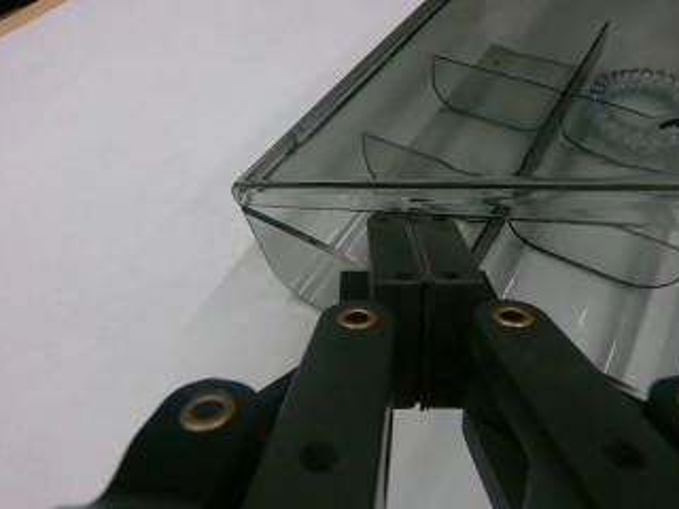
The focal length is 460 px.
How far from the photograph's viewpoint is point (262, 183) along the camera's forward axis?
0.137 meters

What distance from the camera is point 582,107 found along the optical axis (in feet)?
0.639

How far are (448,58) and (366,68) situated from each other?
7.1cm

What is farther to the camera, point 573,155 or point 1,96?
point 1,96

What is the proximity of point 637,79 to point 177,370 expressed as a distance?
23.3 centimetres

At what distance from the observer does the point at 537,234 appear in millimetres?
167

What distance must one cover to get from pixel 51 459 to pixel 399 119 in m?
0.179

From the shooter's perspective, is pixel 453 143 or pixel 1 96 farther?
pixel 1 96

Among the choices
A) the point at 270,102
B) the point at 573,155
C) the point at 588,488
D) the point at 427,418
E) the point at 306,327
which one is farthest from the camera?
the point at 270,102

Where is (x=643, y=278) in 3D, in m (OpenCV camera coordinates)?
(0.105, 0.008, 0.151)

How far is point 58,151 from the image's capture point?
0.238m

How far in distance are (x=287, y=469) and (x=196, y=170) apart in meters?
0.191

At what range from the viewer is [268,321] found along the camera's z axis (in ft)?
0.538

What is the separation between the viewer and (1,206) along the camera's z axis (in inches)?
8.59

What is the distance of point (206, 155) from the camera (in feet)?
0.731

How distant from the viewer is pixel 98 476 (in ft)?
0.460

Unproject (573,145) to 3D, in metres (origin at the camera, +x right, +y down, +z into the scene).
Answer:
(0.101, -0.047, 0.190)

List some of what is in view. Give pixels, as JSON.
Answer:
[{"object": "box", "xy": [520, 191]}]
